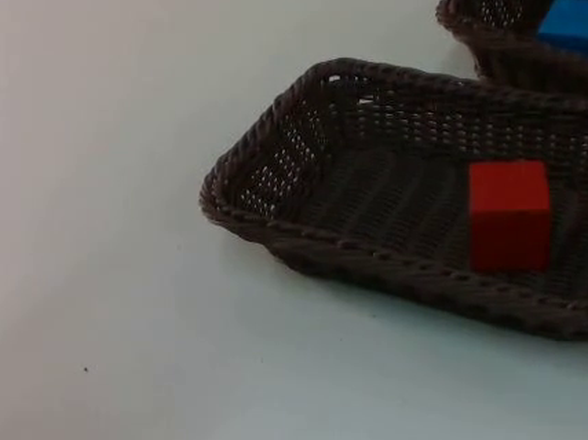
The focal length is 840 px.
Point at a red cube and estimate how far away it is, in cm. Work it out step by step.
Position in the image: (510, 208)
Edges: (509, 163), (512, 270)
Apparent span = √((512 - 509)² + (270 - 163)²) = 107 px
Actual span ≈ 6.7 cm
Depth = focal length × actual span / apparent span = 840 × 6.7 / 107 = 52.6 cm
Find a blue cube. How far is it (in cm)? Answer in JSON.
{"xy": [580, 26], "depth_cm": 62.6}
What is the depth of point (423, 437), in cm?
46.7
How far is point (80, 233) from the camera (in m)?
0.607
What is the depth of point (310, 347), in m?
0.519
